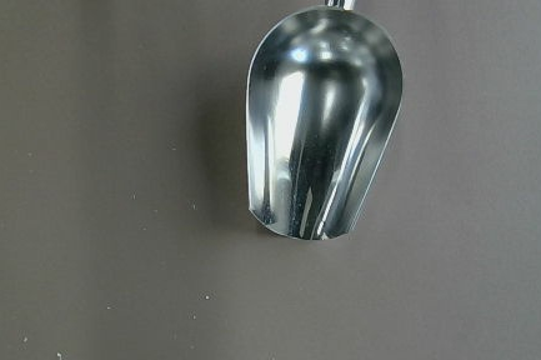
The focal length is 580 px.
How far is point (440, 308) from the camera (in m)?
0.382
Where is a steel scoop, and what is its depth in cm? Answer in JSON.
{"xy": [325, 71], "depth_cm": 37.3}
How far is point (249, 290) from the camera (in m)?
0.395
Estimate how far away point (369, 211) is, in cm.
39.0
